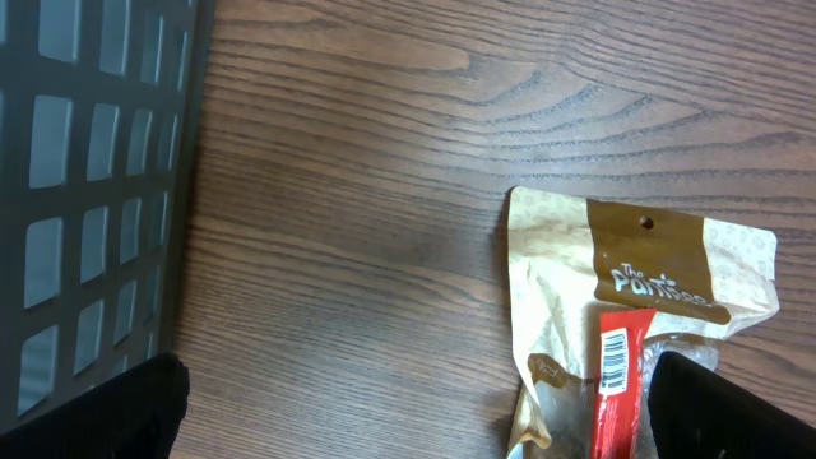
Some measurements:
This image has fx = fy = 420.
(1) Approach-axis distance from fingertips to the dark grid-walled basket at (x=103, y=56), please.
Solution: Approximately 3.0in.
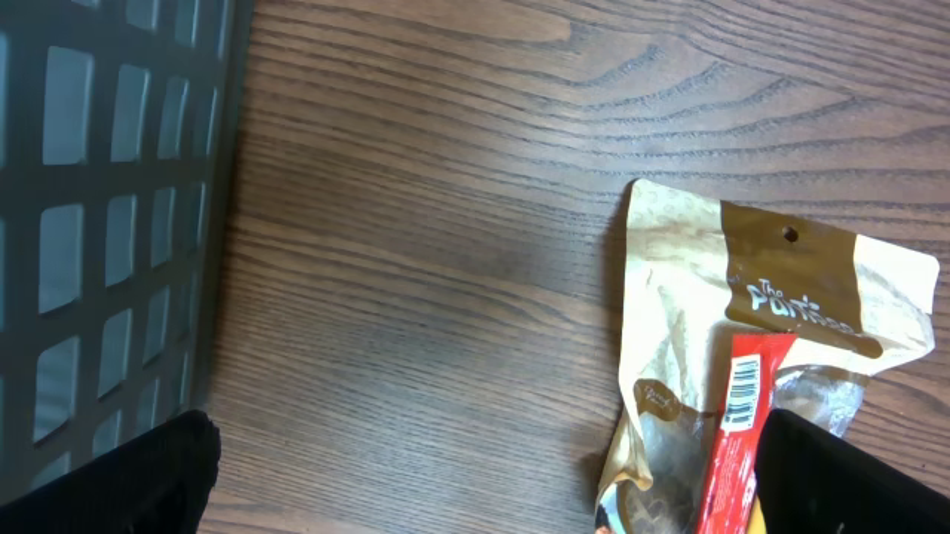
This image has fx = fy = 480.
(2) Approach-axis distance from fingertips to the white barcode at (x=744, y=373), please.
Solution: Approximately 3.5in.
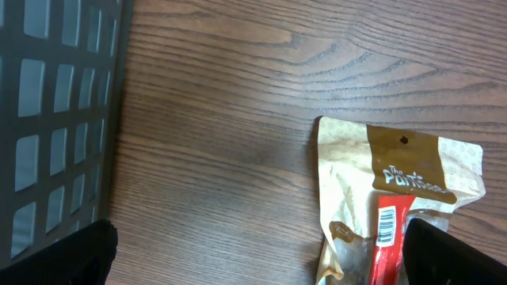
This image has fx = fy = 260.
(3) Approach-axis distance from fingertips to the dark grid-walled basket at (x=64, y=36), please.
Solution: Approximately 3.0in.
